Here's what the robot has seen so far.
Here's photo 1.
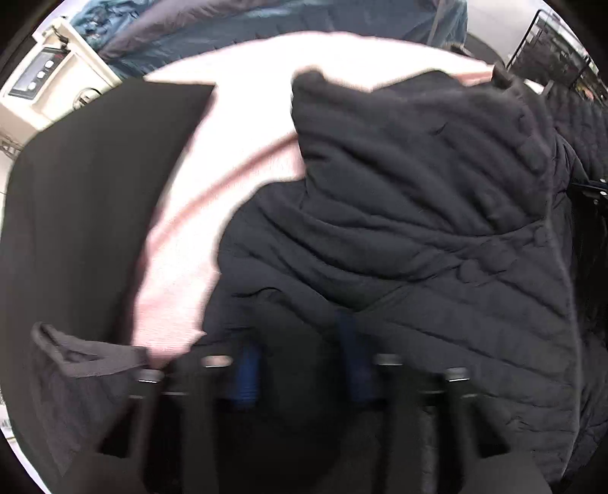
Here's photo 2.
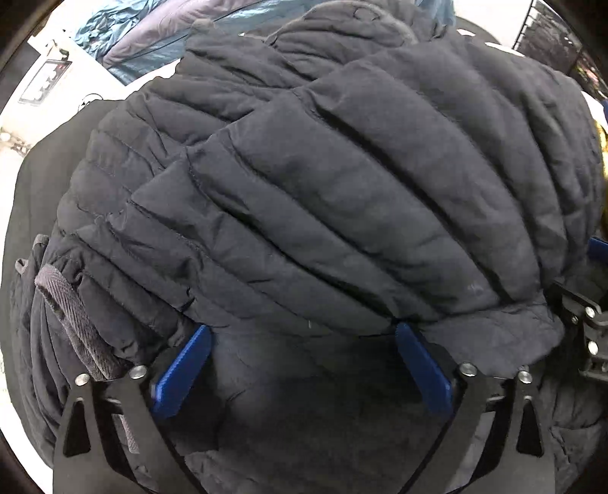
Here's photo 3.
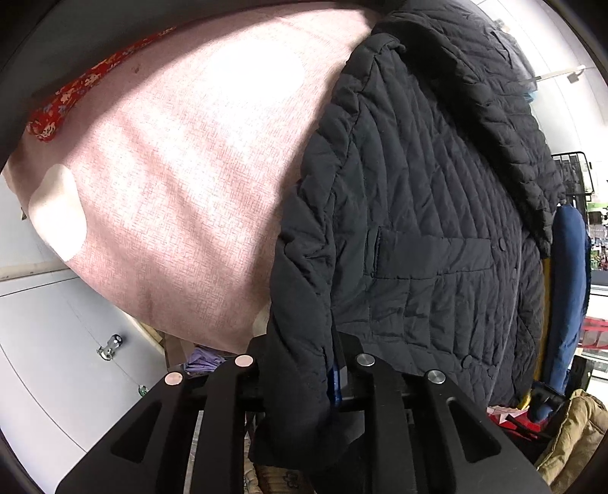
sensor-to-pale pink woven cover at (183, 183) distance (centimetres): 11.2
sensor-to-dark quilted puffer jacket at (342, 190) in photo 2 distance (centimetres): 9.0
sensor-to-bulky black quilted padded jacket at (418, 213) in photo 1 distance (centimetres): 12.9
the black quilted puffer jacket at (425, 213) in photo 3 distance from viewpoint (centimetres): 15.8
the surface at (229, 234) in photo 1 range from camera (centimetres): 14.9
